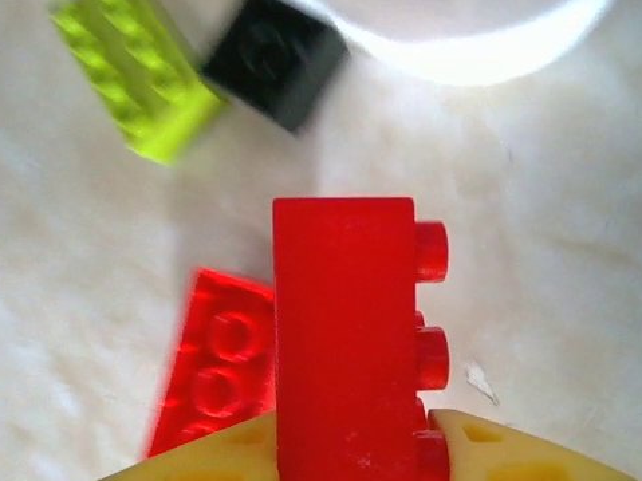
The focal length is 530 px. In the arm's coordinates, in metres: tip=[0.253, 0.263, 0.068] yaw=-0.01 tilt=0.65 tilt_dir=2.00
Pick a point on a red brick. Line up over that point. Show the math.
Red brick: pixel (341, 340)
Going straight down, the gripper lands at: (415, 388)
Offset right in the image ≈ 0.006 m, after correcting for the viewing angle (in raw pixels, the point is left of the landing spot)
Offset up in the image ≈ 0.019 m
Image right, in the arm's axes = (cos(yaw), sin(yaw)) = (cos(-0.01), sin(-0.01)) = (1.000, -0.010)
Image up, in the arm's axes = (-sin(yaw), cos(yaw)) = (0.010, 1.000)
Move = offset right · image right + offset up · image up = 0.006 · (1.000, -0.010) + 0.019 · (0.010, 1.000) = (0.006, 0.019) m
Target = tip + move = (0.253, 0.263) + (0.006, 0.019) = (0.259, 0.282) m
Distance to move = √(0.006² + 0.019²) = 0.01992 m
Lined up to begin with (within 0.02 m)? 0.01992 < 0.02, so yes
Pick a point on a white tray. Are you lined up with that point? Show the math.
White tray: pixel (456, 19)
Going straight down, the gripper lands at: (415, 388)
Offset right in the image ≈ 0.020 m
Offset up in the image ≈ 0.076 m
Image right, in the arm's axes = (cos(yaw), sin(yaw)) = (cos(-0.01), sin(-0.01)) = (1.000, -0.010)
Image up, in the arm's axes = (-sin(yaw), cos(yaw)) = (0.010, 1.000)
Move = offset right · image right + offset up · image up = 0.020 · (1.000, -0.010) + 0.076 · (0.010, 1.000) = (0.021, 0.076) m
Target = tip + move = (0.253, 0.263) + (0.021, 0.076) = (0.274, 0.339) m
Distance to move = √(0.021² + 0.076²) = 0.079 m
Lined up (within 0.02 m)? 0.079 ≥ 0.02, so no
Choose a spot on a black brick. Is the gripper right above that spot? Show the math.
Black brick: pixel (271, 58)
Going straight down, the gripper lands at: (415, 388)
Offset right in the image ≈ -0.035 m
Offset up in the image ≈ 0.094 m
Image right, in the arm's axes = (cos(yaw), sin(yaw)) = (cos(-0.01), sin(-0.01)) = (1.000, -0.010)
Image up, in the arm's axes = (-sin(yaw), cos(yaw)) = (0.010, 1.000)
Move = offset right · image right + offset up · image up = -0.035 · (1.000, -0.010) + 0.094 · (0.010, 1.000) = (-0.034, 0.094) m
Target = tip + move = (0.253, 0.263) + (-0.034, 0.094) = (0.219, 0.357) m
Distance to move = √((-0.034)² + 0.094²) = 0.100 m
Lined up (within 0.02 m)? 0.100 ≥ 0.02, so no
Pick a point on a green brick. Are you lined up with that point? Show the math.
Green brick: pixel (134, 59)
Going straight down, the gripper lands at: (415, 388)
Offset right in the image ≈ -0.083 m
Offset up in the image ≈ 0.101 m
Image right, in the arm's axes = (cos(yaw), sin(yaw)) = (cos(-0.01), sin(-0.01)) = (1.000, -0.010)
Image up, in the arm's axes = (-sin(yaw), cos(yaw)) = (0.010, 1.000)
Move = offset right · image right + offset up · image up = -0.083 · (1.000, -0.010) + 0.101 · (0.010, 1.000) = (-0.082, 0.102) m
Target = tip + move = (0.253, 0.263) + (-0.082, 0.102) = (0.171, 0.365) m
Distance to move = √((-0.082)² + 0.102²) = 0.131 m
Lined up (within 0.02 m)? 0.131 ≥ 0.02, so no
